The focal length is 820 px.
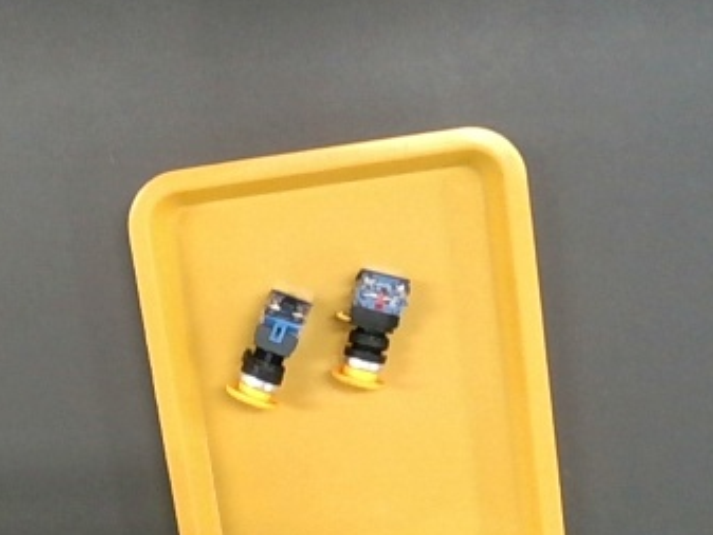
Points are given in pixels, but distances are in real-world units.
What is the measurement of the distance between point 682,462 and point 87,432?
1.402ft

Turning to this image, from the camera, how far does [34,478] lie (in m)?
0.583

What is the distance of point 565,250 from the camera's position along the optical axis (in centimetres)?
58.4

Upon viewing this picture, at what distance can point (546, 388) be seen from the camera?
56.9 cm

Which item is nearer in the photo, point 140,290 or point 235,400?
point 140,290

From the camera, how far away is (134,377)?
0.580m

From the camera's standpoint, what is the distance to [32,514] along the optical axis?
23.04 inches

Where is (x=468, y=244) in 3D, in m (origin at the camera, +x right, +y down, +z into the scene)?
(0.075, -0.015, 0.579)

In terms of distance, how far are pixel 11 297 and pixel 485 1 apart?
39.0 centimetres

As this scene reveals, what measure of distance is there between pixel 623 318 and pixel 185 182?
0.315 m

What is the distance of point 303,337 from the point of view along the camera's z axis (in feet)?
1.902

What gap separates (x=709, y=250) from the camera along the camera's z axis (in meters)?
0.588

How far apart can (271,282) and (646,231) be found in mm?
259

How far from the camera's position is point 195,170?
1.768 feet

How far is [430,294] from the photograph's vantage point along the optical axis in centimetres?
58.1

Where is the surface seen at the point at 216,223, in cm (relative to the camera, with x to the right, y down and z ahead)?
(-9.9, -3.1, 57.0)

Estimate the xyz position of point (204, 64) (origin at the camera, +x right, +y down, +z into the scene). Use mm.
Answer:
(-106, -140, 565)

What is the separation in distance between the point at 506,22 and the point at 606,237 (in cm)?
16.1

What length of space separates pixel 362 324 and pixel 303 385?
0.071 meters

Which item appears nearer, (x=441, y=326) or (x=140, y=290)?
(x=140, y=290)
